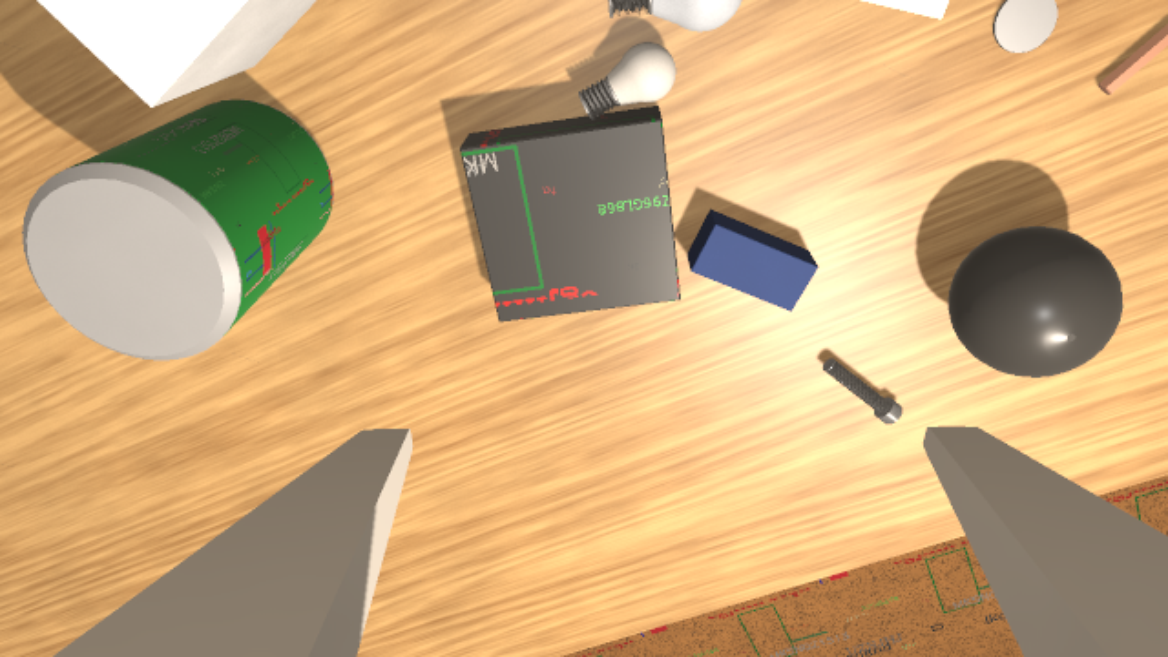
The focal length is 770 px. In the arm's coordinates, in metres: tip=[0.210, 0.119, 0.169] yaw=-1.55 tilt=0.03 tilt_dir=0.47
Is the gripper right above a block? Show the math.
Block: pixel (750, 260)
Going straight down, the gripper lands at: (629, 102)
Offset right in the picture ≈ 0.055 m
Offset up in the picture ≈ -0.067 m
Picture right, in the arm's axes = (cos(yaw), sin(yaw)) = (cos(-1.55), sin(-1.55)) = (0.021, -1.000)
Picture up, in the arm's axes = (-sin(yaw), cos(yaw)) = (1.000, 0.021)
Move = offset right · picture right + offset up · picture up = 0.055 · (0.021, -1.000) + (-0.067) · (1.000, 0.021) = (-0.066, -0.056) m
New position = tip + move = (0.210, 0.119) + (-0.066, -0.056) = (0.144, 0.063) m
Distance to move = √((-0.066)² + (-0.056)²) = 0.087 m
Lined up (within 0.02 m)? 0.087 ≥ 0.02, so no
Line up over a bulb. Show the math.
Bulb: pixel (632, 81)
Going straight down, the gripper lands at: (629, 102)
Offset right in the picture ≈ 0.000 m
Offset up in the picture ≈ 0.013 m
Picture right, in the arm's axes = (cos(yaw), sin(yaw)) = (cos(-1.55), sin(-1.55)) = (0.021, -1.000)
Picture up, in the arm's axes = (-sin(yaw), cos(yaw)) = (1.000, 0.021)
Move = offset right · picture right + offset up · picture up = 0.000 · (0.021, -1.000) + 0.013 · (1.000, 0.021) = (0.013, 0.000) m
New position = tip + move = (0.210, 0.119) + (0.013, 0.000) = (0.223, 0.119) m
Distance to move = √(0.013² + 0.000²) = 0.013 m
Lined up before the move (within 0.02 m)? 0.013 < 0.02, so yes
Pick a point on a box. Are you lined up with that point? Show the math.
Box: pixel (573, 214)
Going straight down, the gripper lands at: (629, 102)
Offset right in the picture ≈ -0.025 m
Offset up in the picture ≈ -0.042 m
Picture right, in the arm's axes = (cos(yaw), sin(yaw)) = (cos(-1.55), sin(-1.55)) = (0.021, -1.000)
Picture up, in the arm's axes = (-sin(yaw), cos(yaw)) = (1.000, 0.021)
Move = offset right · picture right + offset up · picture up = -0.025 · (0.021, -1.000) + (-0.042) · (1.000, 0.021) = (-0.043, 0.024) m
New position = tip + move = (0.210, 0.119) + (-0.043, 0.024) = (0.167, 0.143) m
Distance to move = √((-0.043)² + 0.024²) = 0.049 m
Lined up (within 0.02 m)? 0.049 ≥ 0.02, so no
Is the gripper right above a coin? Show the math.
Coin: pixel (1024, 24)
Going straight down, the gripper lands at: (629, 102)
Offset right in the picture ≈ 0.163 m
Offset up in the picture ≈ 0.029 m
Picture right, in the arm's axes = (cos(yaw), sin(yaw)) = (cos(-1.55), sin(-1.55)) = (0.021, -1.000)
Picture up, in the arm's axes = (-sin(yaw), cos(yaw)) = (1.000, 0.021)
Move = offset right · picture right + offset up · picture up = 0.163 · (0.021, -1.000) + 0.029 · (1.000, 0.021) = (0.032, -0.162) m
New position = tip + move = (0.210, 0.119) + (0.032, -0.162) = (0.242, -0.043) m
Distance to move = √(0.032² + (-0.162)²) = 0.165 m
Lined up (within 0.02 m)? 0.165 ≥ 0.02, so no
